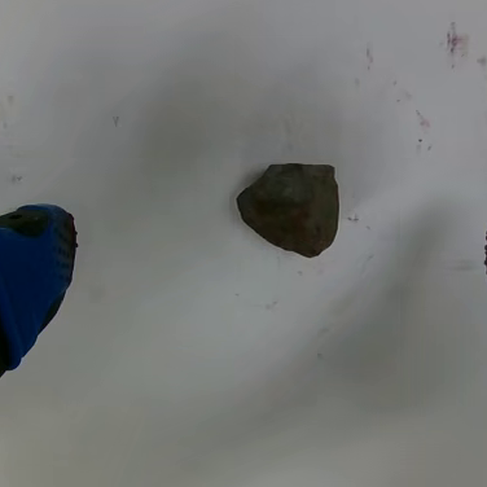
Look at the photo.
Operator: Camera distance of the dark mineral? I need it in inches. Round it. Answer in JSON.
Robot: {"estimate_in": 5}
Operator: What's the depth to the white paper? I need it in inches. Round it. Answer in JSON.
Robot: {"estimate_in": 7}
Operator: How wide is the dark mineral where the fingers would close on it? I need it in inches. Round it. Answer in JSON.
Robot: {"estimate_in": 1}
